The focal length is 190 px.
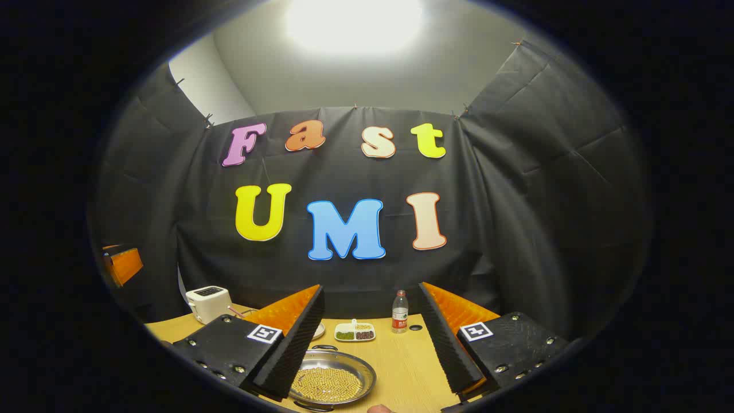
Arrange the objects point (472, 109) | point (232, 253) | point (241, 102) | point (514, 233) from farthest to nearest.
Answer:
point (241, 102), point (472, 109), point (232, 253), point (514, 233)

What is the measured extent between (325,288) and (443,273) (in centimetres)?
56.0

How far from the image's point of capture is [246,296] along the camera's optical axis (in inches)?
27.87

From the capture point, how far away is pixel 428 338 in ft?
1.655

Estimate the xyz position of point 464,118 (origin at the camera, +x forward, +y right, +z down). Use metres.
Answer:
(0.954, 0.631, -0.689)

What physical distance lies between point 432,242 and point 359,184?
18.48 inches

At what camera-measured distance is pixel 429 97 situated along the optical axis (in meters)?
2.054

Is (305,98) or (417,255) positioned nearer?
(417,255)

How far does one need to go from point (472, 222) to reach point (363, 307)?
701 millimetres

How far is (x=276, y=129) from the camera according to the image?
3.065 feet

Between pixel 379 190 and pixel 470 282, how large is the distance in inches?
27.47

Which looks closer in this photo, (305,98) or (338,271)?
(338,271)

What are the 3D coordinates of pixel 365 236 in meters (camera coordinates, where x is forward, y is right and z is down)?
(0.824, -0.012, 0.132)

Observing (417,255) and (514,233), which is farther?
(417,255)

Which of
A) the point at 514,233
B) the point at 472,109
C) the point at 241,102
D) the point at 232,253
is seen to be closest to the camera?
the point at 514,233

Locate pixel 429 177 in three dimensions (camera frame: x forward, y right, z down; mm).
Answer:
(895, 312, -193)

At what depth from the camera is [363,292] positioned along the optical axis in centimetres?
76.7

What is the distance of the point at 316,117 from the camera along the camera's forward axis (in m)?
0.977

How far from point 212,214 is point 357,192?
0.854 m

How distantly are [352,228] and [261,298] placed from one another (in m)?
0.632

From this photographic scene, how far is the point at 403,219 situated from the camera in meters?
0.846

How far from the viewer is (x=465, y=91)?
1.767 metres

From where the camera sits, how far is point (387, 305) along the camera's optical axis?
757 mm
